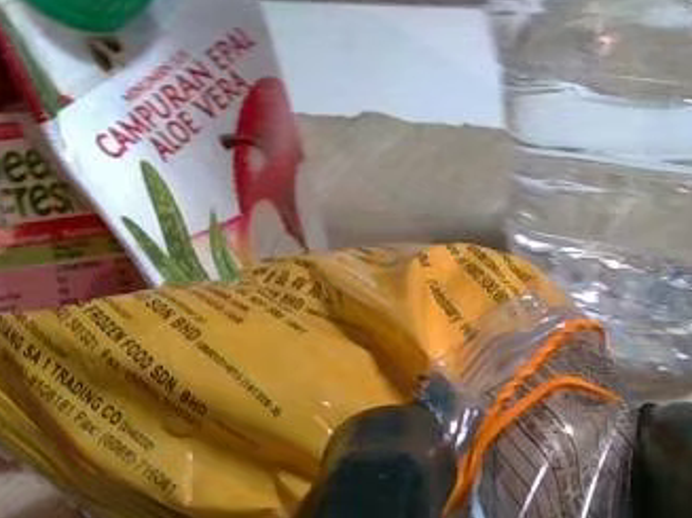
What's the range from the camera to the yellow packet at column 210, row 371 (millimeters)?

Roughly 117 millimeters.

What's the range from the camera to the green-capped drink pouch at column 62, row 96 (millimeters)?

Roughly 141 millimeters.

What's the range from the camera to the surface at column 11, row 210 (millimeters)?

Roughly 151 millimeters.

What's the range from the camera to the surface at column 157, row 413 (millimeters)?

Roughly 119 millimeters.

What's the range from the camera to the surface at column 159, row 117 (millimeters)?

Roughly 152 millimeters.

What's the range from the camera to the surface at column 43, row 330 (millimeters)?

Roughly 123 millimeters.

